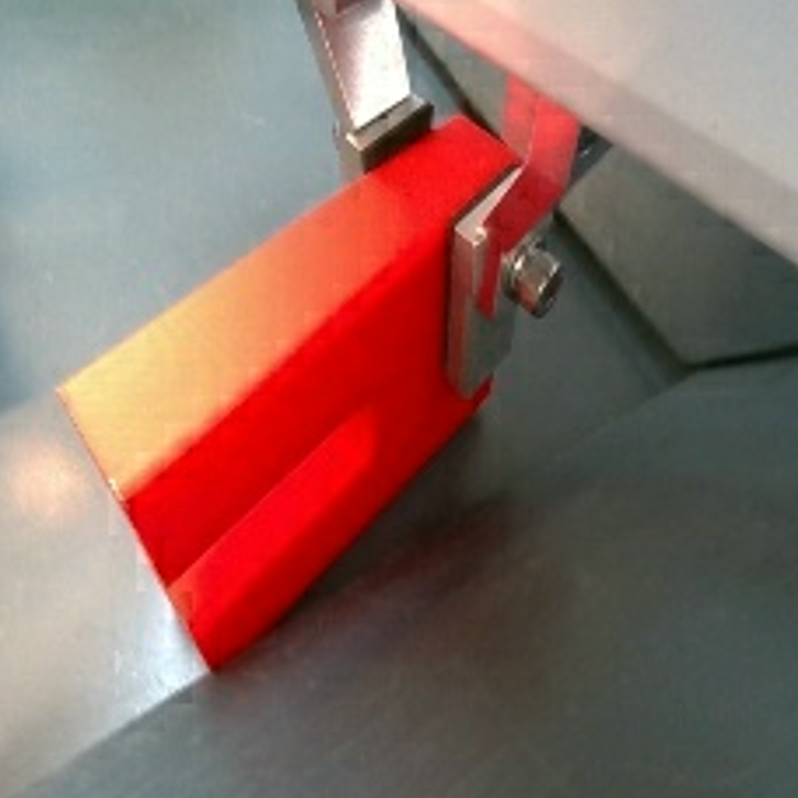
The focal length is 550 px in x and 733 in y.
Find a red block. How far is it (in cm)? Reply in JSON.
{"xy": [246, 435], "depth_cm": 10.5}
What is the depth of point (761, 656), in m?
0.077
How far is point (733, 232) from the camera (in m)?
0.173
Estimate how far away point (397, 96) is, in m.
0.140
